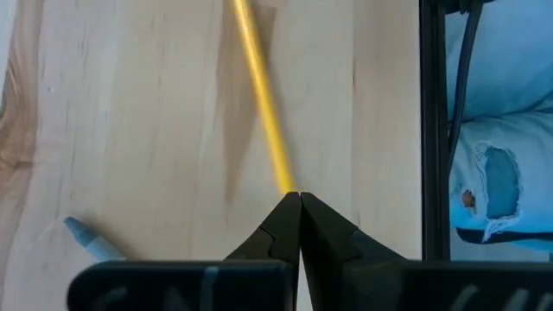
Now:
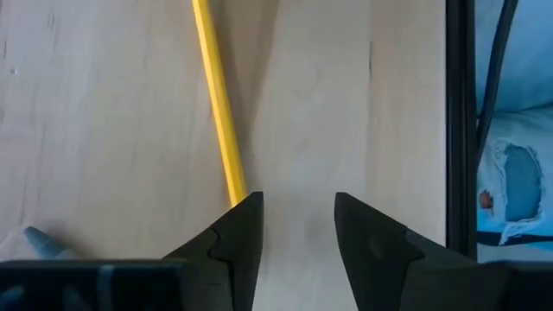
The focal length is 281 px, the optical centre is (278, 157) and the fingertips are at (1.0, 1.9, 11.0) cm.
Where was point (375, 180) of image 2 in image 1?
[358, 180]
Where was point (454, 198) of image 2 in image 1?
[428, 196]
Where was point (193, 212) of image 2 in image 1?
[202, 208]
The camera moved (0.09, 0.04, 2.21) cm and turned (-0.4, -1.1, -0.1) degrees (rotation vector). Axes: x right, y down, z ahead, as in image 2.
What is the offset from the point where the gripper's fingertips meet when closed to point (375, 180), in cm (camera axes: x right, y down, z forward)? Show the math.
Match in image 1: (358, 180)
Lens distortion: small
With the camera's turn undone = (358, 180) rotated by (0.4, 1.1, 0.1) degrees = (364, 178)
Parallax in x = 364 − 375 = -11 px
Pixels from centre = 364 − 278 = 86 px
Depth = (focal length × move right − pixels from centre × move ahead) / parallax = (281 × 0.09 − 86 × 2.21) / (-11) = (25.29 − 190.06) / (-11) = -164.77 / (-11) = 15.0 cm
Right of the camera = (x − centre x) × depth / focal length = (375 − 278) × 15.0 / 281 = 5.2 cm
Down from the camera = (y − centre y) × depth / focal length = (180 − 157) × 15.0 / 281 = 1.2 cm
Offset = (right, down, depth) − fingertips = (5.2, 1.2, 15.0) − (1.0, 1.9, 11.0) = (4.2, -0.7, 4.0) cm
If I closed now, would that point be between the fingertips? no
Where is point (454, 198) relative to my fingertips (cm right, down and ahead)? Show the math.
Match in image 1: (428, 196)
Lens distortion: small
With the camera's turn undone = (428, 196) rotated by (0.4, 1.1, 0.1) degrees = (435, 195)
Parallax in x = 435 − 454 = -19 px
Pixels from centre = 435 − 278 = 157 px
Depth = (focal length × move right − pixels from centre × move ahead) / parallax = (281 × 0.09 − 157 × 2.21) / (-19) = (25.29 − 346.97) / (-19) = -321.68 / (-19) = 16.9 cm
Right of the camera = (x − centre x) × depth / focal length = (454 − 278) × 16.9 / 281 = 10.6 cm
Down from the camera = (y − centre y) × depth / focal length = (198 − 157) × 16.9 / 281 = 2.5 cm
Offset = (right, down, depth) − fingertips = (10.6, 2.5, 16.9) − (1.0, 1.9, 11.0) = (9.6, 0.6, 5.9) cm
If I closed now, would that point be between the fingertips? no
